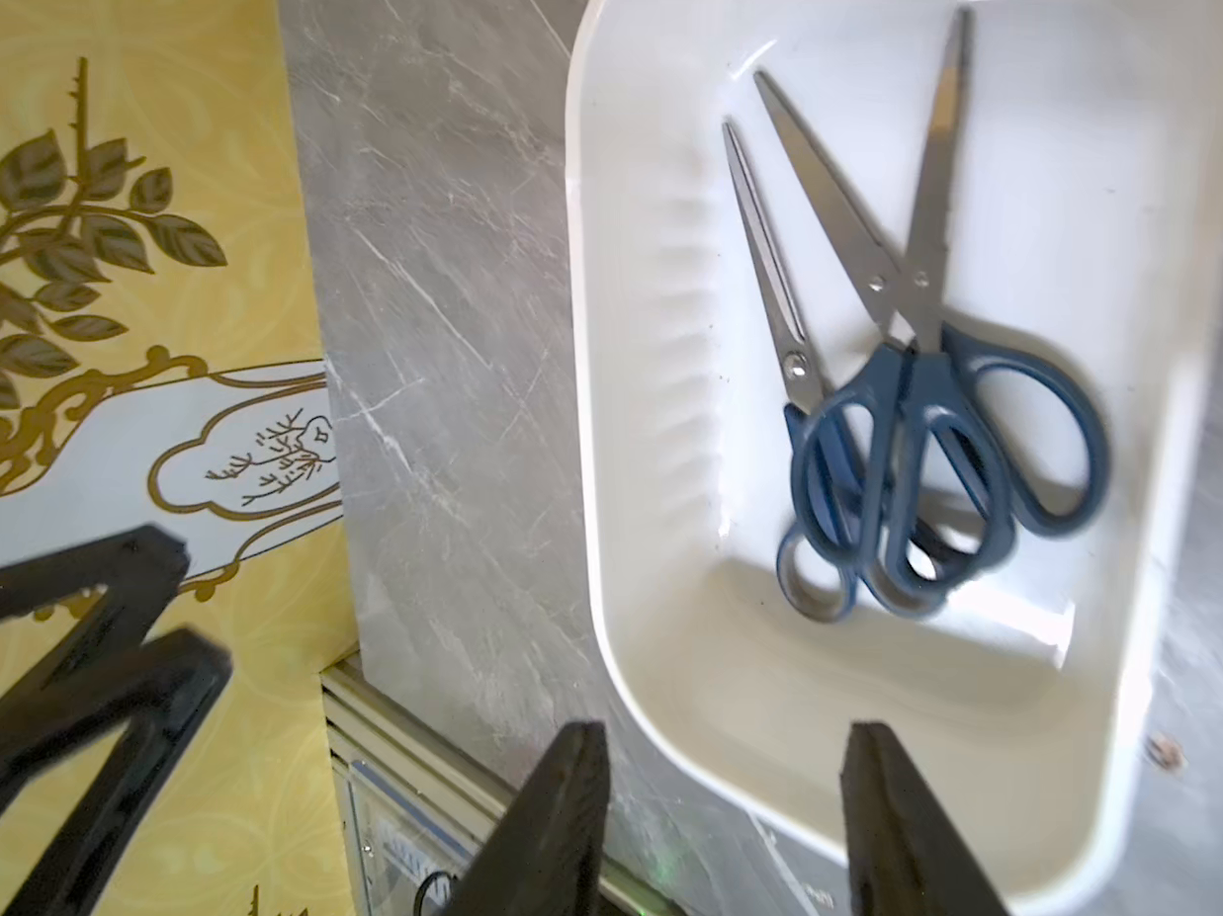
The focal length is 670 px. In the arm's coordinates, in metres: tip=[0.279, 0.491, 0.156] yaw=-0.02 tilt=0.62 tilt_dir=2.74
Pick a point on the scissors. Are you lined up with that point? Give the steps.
Scissors: pixel (919, 377)
Where the gripper would land if it went straight down: (960, 457)
Offset right in the picture ≈ -0.013 m
Offset up in the picture ≈ 0.024 m
Picture right, in the arm's axes = (cos(yaw), sin(yaw)) = (cos(-0.02), sin(-0.02)) = (1.000, -0.020)
Picture up, in the arm's axes = (-sin(yaw), cos(yaw)) = (0.020, 1.000)
Move = offset right · picture right + offset up · picture up = -0.013 · (1.000, -0.020) + 0.024 · (0.020, 1.000) = (-0.013, 0.024) m
Goal = tip + move = (0.279, 0.491) + (-0.013, 0.024) = (0.266, 0.515) m
Length of the move = √((-0.013)² + 0.024²) = 0.027 m
Lined up (within 0.02 m)? 0.027 ≥ 0.02, so no
